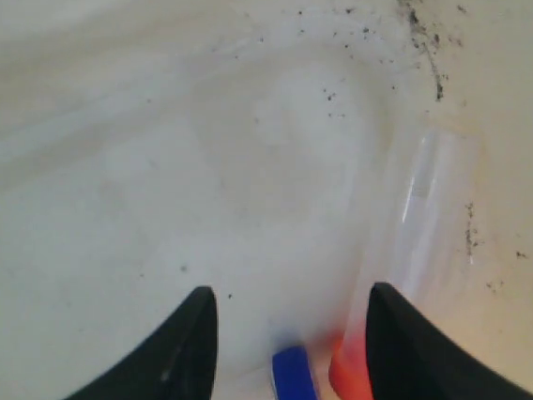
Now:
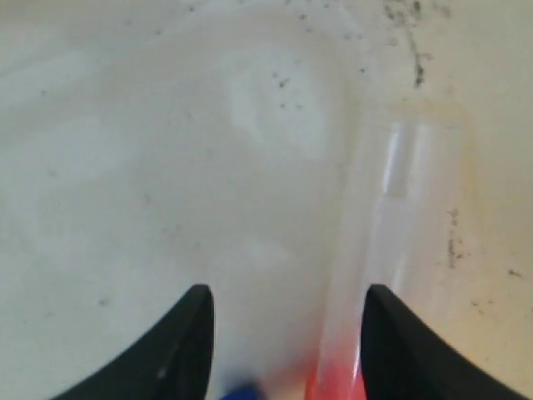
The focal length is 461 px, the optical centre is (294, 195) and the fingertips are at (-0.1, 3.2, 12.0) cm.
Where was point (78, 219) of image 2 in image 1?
[167, 199]
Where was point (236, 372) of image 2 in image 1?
[284, 332]
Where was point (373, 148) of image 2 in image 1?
[402, 151]
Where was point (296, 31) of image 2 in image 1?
[341, 57]
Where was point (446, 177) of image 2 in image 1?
[459, 177]
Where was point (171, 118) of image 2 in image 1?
[241, 123]
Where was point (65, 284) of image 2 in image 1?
[154, 251]
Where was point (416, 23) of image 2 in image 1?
[436, 50]
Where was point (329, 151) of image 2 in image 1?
[366, 152]
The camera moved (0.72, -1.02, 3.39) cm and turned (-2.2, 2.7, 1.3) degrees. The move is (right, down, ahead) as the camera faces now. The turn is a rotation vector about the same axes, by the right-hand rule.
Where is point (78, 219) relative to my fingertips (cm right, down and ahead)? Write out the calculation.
Same point in image 1: (167, 199)
Lens distortion: small
With the camera's turn undone = (167, 199) rotated by (2.2, -2.7, -1.3) degrees = (143, 184)
Disparity in x = 143 − 78 = 65 px
Pixels from centre = 143 − 294 = -151 px
Depth = (focal length × move right − pixels from centre × move ahead) / disparity = (461 × 0.72 − (-151) × 3.39) / 65 = (331.92 − (-511.89)) / 65 = 843.81 / 65 = 13.0 cm
Right of the camera = (x − centre x) × depth / focal length = (78 − 294) × 13.0 / 461 = -6.1 cm
Down from the camera = (y − centre y) × depth / focal length = (219 − 195) × 13.0 / 461 = 0.7 cm
From the fingertips = (right, down, depth) − fingertips = (-6.1, 0.7, 13.0) − (-0.1, 3.2, 12.0) = (-6.0, -2.5, 1.0) cm
Is that point where the fingertips would close? no
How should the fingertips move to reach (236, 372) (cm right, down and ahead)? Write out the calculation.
Same point in image 1: (284, 332)
Lens distortion: small
With the camera's turn undone = (284, 332) rotated by (2.2, -2.7, -1.3) degrees = (265, 314)
Disparity in y = 314 − 372 = -58 px
Pixels from centre = 314 − 195 = 119 px
Depth = (focal length × move down − pixels from centre × move ahead) / disparity = (461 × (-1.02) − 119 × 3.39) / (-58) = (-470.22 − 403.41) / (-58) = -873.63 / (-58) = 15.1 cm
Right of the camera = (x − centre x) × depth / focal length = (236 − 294) × 15.1 / 461 = -1.9 cm
Down from the camera = (y − centre y) × depth / focal length = (372 − 195) × 15.1 / 461 = 5.8 cm
From the fingertips = (right, down, depth) − fingertips = (-1.9, 5.8, 15.1) − (-0.1, 3.2, 12.0) = (-1.8, 2.6, 3.1) cm
Is that point where the fingertips would close? no
